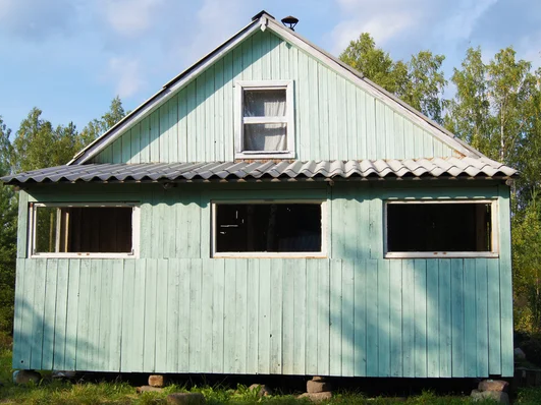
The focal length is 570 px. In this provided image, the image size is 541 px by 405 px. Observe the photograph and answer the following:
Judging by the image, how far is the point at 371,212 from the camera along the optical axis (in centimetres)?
907

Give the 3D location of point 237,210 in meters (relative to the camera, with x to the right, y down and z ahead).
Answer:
(-0.70, 0.16, 12.27)

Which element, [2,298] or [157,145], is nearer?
[157,145]

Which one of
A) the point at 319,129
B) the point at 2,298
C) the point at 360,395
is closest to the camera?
the point at 360,395

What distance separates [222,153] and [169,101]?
1.45m

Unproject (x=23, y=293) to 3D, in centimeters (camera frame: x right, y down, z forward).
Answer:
(-410, 152, 957)

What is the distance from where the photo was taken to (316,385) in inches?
353

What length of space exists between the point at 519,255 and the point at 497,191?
13.9 metres

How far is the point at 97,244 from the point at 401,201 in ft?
22.8

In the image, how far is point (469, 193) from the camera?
8902 mm

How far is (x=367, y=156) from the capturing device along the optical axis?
10285mm

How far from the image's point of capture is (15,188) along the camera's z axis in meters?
9.65

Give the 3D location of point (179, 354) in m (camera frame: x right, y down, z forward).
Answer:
(-1.47, 2.46, 9.28)

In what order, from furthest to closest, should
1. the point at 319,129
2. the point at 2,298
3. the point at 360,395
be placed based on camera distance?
1. the point at 2,298
2. the point at 319,129
3. the point at 360,395

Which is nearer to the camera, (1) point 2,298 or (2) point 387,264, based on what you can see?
(2) point 387,264

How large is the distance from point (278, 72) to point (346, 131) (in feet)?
5.69

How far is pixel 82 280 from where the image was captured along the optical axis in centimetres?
951

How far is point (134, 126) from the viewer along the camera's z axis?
10.8 meters

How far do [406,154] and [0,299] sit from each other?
12.8 m

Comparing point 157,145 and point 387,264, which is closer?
point 387,264

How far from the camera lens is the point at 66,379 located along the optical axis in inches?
388

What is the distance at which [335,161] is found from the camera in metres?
10.2

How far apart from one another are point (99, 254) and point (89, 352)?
160 centimetres
